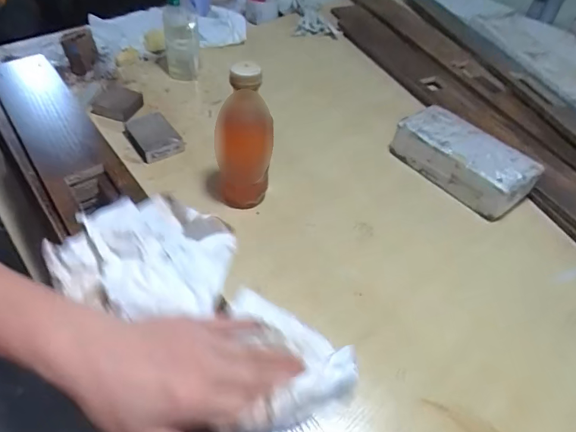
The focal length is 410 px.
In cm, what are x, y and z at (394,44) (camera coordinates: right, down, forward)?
(23.2, -37.7, 92.4)

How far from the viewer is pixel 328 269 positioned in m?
0.558

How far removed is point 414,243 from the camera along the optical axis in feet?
1.928

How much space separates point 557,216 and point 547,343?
0.216 m

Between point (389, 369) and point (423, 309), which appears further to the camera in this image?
point (423, 309)

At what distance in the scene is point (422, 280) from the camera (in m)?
0.549

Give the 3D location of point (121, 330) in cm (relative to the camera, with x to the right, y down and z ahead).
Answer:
(-11.4, 7.8, 27.3)

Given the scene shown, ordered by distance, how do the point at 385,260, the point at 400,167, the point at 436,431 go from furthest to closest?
the point at 400,167 → the point at 385,260 → the point at 436,431

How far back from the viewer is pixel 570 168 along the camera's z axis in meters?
0.705

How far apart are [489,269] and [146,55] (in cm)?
81.6

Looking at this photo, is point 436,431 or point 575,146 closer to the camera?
point 436,431

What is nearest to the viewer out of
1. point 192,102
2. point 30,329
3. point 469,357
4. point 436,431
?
point 30,329

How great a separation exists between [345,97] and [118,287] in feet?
2.030

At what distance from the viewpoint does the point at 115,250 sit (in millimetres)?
354

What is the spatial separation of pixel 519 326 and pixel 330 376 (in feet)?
1.104

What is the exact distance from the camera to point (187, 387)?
0.267 m

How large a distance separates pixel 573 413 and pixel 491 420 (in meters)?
0.093

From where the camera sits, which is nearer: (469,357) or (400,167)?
(469,357)

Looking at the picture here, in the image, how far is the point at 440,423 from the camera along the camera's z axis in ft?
1.431

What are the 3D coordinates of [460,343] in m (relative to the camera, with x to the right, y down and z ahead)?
(0.199, 0.148, 0.495)

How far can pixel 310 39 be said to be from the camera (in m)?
0.983

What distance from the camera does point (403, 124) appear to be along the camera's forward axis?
2.262 ft

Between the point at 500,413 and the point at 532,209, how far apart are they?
334 mm
